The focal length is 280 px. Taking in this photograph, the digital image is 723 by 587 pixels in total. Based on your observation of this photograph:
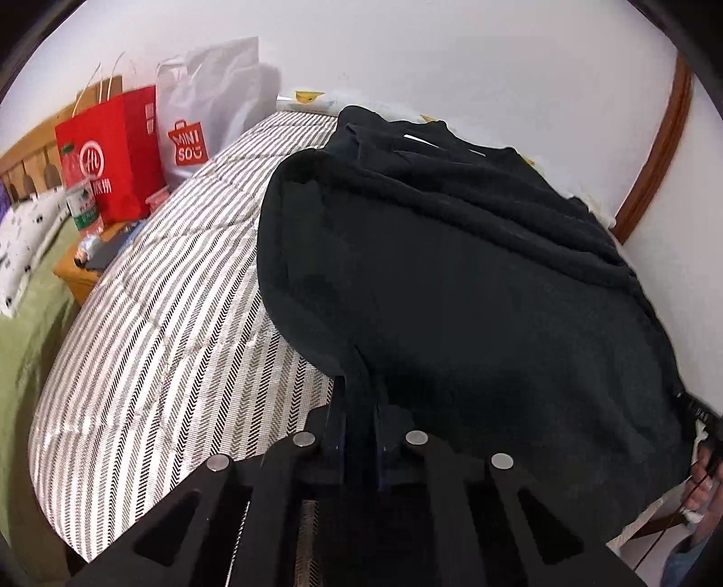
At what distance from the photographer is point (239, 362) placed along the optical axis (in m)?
0.125

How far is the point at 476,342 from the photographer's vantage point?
158 mm

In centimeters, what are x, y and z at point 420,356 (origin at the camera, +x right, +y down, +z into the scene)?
(3.2, 2.4, 14.5)

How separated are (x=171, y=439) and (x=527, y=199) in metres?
0.384

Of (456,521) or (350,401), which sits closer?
(456,521)

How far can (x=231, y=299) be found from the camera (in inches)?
5.59

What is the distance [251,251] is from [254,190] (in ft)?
0.289

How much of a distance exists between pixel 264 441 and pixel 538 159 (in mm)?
735

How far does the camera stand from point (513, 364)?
0.501ft

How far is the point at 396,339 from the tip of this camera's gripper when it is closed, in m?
0.032

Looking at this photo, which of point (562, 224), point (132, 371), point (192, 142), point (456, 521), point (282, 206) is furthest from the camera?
point (192, 142)

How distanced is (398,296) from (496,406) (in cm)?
8.8

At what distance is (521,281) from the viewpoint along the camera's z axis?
0.203m

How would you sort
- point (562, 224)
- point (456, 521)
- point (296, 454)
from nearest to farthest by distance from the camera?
point (456, 521), point (296, 454), point (562, 224)

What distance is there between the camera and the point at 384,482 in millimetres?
64

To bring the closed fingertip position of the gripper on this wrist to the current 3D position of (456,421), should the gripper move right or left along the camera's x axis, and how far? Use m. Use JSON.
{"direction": "right", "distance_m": 0.051}

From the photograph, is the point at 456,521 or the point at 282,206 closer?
the point at 456,521

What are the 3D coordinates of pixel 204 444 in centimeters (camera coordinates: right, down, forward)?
(-6.9, 5.8, 9.7)

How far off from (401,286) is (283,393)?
0.096 metres

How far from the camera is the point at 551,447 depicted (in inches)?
4.88

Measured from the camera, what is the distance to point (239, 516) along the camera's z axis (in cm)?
5.5

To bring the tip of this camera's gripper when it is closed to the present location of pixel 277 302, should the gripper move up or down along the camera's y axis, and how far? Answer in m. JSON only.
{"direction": "up", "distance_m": 0.039}

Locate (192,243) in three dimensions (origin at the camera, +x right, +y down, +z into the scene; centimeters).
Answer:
(-11.8, -4.7, 16.3)

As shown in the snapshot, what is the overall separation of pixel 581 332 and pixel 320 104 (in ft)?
1.740

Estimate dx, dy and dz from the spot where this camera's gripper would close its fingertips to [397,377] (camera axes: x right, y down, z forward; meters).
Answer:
(0.018, -0.002, 0.005)

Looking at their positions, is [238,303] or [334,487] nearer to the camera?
[334,487]

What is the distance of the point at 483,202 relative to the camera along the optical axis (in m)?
0.248
